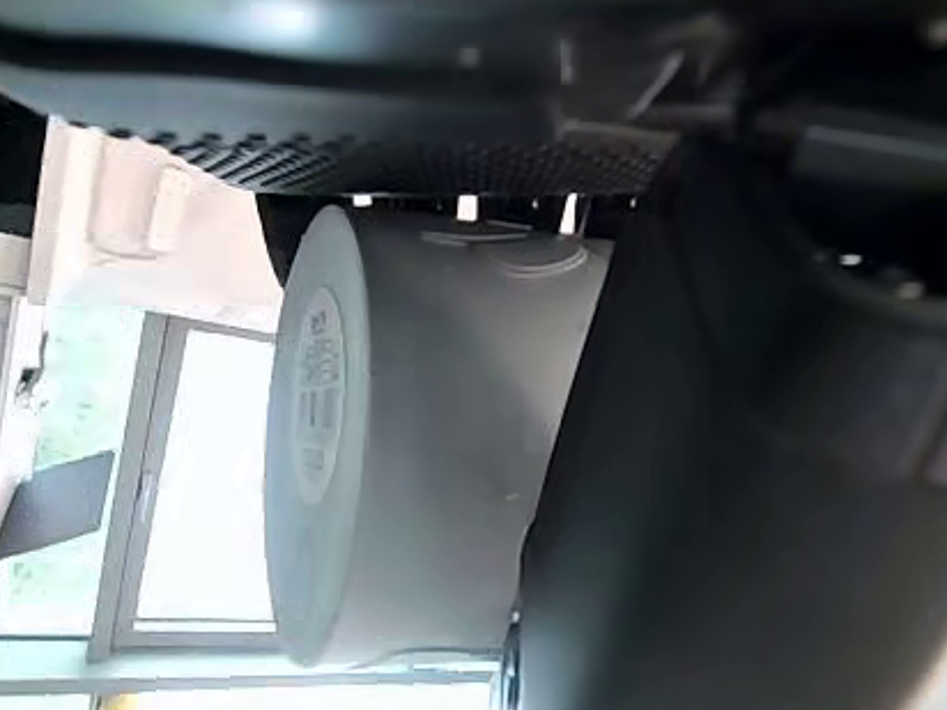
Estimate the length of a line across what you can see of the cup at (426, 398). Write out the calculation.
Physical size ≈ 5.4 cm
Edge pixels: (386, 661), (454, 221)
Size in the image = √((454 − 386)² + (661 − 221)²) = 445 px
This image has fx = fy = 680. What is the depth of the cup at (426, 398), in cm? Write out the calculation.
Distance from the camera = focal length × physical size / size in the image = 680 × 5.4 / 445 = 8.3 cm
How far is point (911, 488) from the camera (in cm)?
4.0
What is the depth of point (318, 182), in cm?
8.4
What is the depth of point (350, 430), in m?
0.079
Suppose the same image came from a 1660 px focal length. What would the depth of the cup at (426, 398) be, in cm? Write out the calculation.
Distance from the camera = focal length × physical size / size in the image = 1660 × 5.4 / 445 = 20.1 cm
